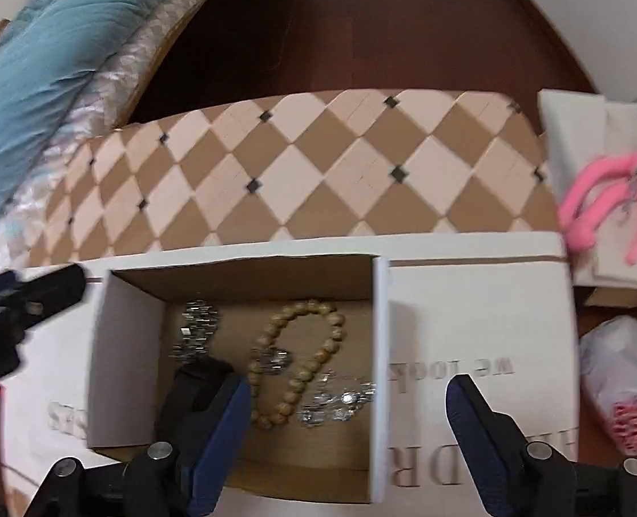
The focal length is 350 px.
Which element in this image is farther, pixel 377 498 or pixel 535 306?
pixel 535 306

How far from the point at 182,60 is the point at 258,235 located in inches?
53.07

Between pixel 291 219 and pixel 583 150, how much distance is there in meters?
0.59

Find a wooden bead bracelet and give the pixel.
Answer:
(300, 358)

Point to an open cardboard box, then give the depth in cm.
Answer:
(383, 335), 15.5 cm

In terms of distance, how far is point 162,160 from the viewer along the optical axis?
0.33 metres

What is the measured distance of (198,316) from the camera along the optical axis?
24.9cm

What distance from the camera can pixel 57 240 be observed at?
333 mm

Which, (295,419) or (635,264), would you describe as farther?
(635,264)

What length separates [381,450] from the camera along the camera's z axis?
13.4 cm

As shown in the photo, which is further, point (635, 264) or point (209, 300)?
point (635, 264)

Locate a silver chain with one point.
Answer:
(197, 329)

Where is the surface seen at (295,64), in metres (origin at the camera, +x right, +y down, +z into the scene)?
(-0.086, -0.649, 1.048)

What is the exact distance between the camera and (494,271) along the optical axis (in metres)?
0.22

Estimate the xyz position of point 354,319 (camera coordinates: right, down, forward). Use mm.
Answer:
(23, 40, 229)

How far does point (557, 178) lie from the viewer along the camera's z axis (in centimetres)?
53.4

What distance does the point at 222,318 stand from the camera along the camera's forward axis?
0.25m

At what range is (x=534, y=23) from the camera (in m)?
0.98

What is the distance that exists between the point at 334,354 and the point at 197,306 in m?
0.11

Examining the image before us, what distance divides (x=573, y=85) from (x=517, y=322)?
1136 mm
